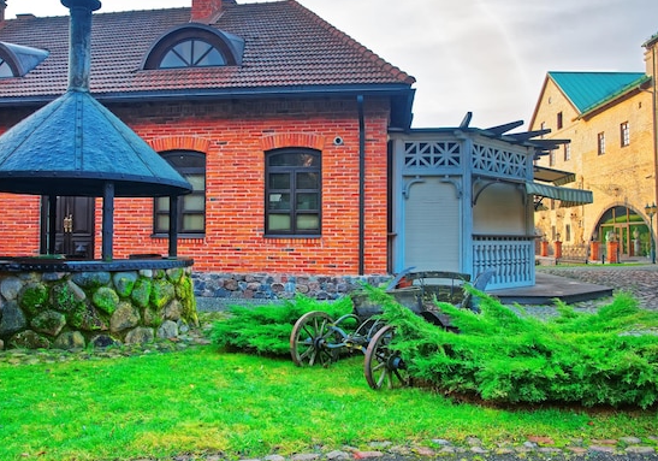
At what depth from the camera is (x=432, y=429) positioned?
375 cm

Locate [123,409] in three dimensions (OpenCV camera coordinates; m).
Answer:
(-1.53, 1.33, 4.20)

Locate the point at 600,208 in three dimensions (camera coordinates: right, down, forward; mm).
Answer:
(16458, -1314, 33793)

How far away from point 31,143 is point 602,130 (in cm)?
3447

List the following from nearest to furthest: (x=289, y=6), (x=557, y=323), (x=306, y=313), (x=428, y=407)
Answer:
(x=428, y=407) → (x=557, y=323) → (x=306, y=313) → (x=289, y=6)

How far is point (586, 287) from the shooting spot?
13043 mm

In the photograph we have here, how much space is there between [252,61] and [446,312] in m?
8.43

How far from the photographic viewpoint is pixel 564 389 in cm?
400

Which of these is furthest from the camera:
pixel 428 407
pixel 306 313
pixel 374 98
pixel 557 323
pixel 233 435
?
pixel 374 98

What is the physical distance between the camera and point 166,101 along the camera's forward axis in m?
11.1

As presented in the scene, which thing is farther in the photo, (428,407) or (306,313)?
(306,313)

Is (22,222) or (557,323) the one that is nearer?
(557,323)

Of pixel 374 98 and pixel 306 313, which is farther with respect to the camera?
pixel 374 98

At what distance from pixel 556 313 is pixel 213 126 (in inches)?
285

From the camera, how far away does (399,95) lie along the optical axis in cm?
1062

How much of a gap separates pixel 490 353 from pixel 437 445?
1061 mm

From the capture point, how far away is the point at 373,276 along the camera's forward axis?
34.4 feet

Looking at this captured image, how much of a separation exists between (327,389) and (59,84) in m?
9.86

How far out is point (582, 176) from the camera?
1421 inches

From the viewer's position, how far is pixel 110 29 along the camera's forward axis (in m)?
13.9

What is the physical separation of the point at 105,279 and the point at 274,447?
4068 mm

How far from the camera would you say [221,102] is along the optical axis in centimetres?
1110

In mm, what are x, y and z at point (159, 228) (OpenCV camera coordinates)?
(-3460, -51, 11488)
